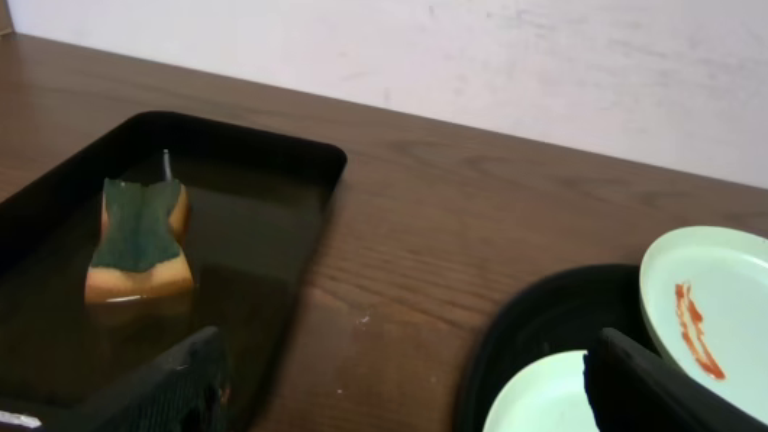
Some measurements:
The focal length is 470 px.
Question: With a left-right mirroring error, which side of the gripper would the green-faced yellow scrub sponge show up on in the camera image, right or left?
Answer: Right.

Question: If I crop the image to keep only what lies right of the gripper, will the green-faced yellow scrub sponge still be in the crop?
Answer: No.

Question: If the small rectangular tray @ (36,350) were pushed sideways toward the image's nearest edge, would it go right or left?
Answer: Left.

